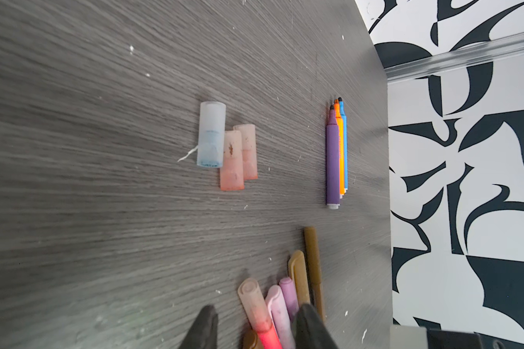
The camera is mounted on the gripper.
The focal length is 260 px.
The purple pen seen at x=332, y=127: still ahead of the fingertips after they advance 50 centimeters in the direction they face? Yes or no?
=> No.
The pale pinkish pen cap seen at x=249, y=292: still ahead of the fingertips after they advance 4 centimeters in the direction they face? Yes or no?
=> Yes.
How far do I need to slide sideways to line up with the purple pen seen at x=332, y=127? Report lengths in centimeters.
=> 10.0 centimeters to the right.
